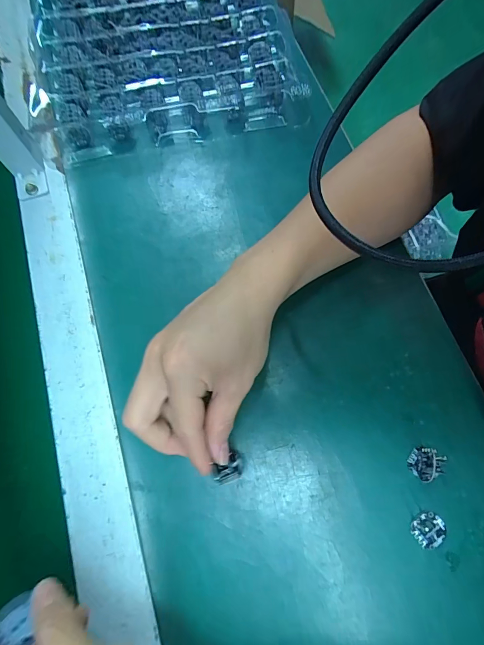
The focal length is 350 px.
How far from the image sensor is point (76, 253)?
0.350 m

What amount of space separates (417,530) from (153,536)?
0.655ft

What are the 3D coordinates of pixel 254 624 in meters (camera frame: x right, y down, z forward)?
(0.010, 0.221, 0.245)

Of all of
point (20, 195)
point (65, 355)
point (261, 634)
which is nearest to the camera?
point (261, 634)

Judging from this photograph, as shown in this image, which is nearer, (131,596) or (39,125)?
(131,596)

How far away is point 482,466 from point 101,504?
0.985 ft

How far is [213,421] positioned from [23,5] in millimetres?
597

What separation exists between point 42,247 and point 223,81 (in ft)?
0.835

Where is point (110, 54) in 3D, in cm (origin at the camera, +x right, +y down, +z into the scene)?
(-14.8, -30.0, 41.1)

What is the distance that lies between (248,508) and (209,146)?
358mm

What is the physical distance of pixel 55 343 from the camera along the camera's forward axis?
1.043 feet

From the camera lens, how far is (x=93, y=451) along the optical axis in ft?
0.933

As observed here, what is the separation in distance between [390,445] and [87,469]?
0.245 metres

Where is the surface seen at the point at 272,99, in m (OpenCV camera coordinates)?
(0.034, -0.234, 0.375)

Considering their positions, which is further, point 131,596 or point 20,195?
point 20,195

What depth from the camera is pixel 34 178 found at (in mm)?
380

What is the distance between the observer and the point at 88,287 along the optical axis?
0.335 metres

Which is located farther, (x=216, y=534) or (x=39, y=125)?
(x=39, y=125)

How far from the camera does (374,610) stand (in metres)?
0.235

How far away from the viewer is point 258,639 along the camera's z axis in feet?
0.793

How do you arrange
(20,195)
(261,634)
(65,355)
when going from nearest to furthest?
(261,634) → (65,355) → (20,195)

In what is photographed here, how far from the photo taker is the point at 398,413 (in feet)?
0.923

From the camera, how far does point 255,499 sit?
267 millimetres
